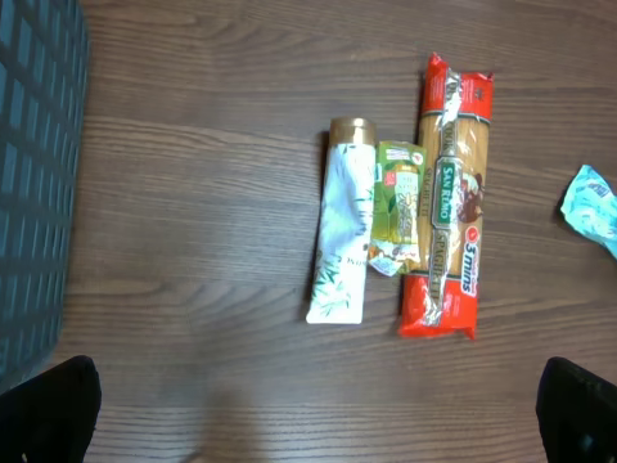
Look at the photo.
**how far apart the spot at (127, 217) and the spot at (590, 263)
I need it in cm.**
55.3 centimetres

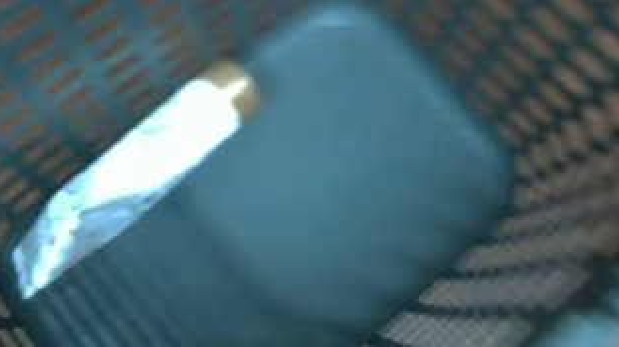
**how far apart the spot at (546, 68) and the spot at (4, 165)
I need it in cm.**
35.2 centimetres

